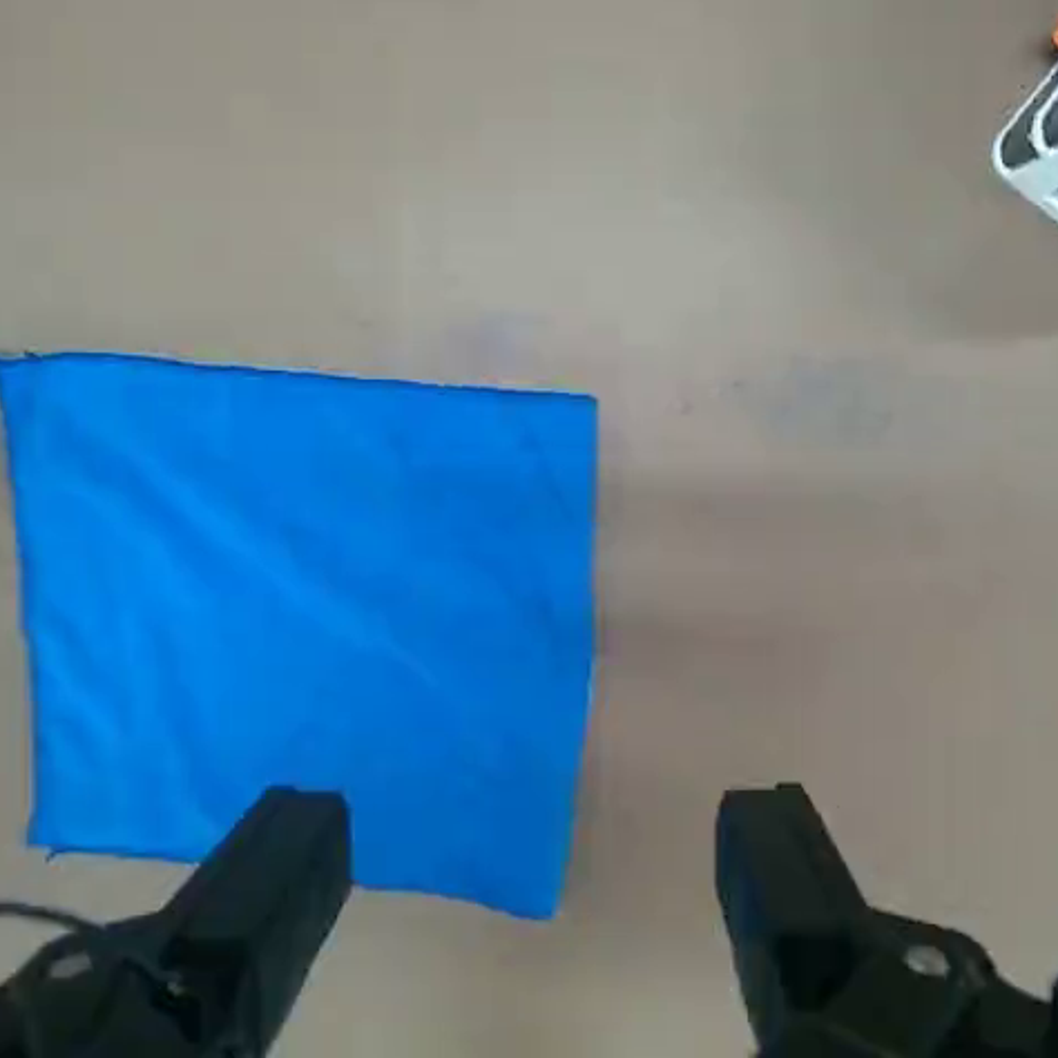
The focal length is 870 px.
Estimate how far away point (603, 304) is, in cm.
52.3
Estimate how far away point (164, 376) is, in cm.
53.9
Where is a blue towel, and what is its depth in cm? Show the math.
Pixel: (302, 579)
Endpoints: (23, 610), (590, 659)
Size in pixels = √((590 − 23)² + (659 − 610)²) = 569 px
Real size ≈ 38.0 cm
Distance from the camera = focal length × real size / size in pixels = 870 × 38.0 / 569 = 58.1 cm
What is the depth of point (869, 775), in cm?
57.3
